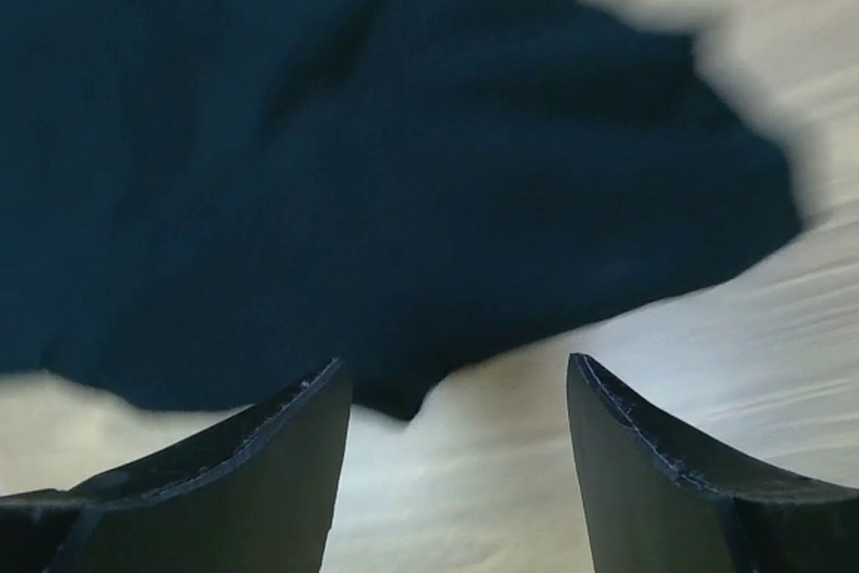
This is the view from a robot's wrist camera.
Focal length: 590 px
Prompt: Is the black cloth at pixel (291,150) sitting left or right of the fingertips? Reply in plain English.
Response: My answer: left.

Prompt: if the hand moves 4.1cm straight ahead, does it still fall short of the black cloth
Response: Yes.

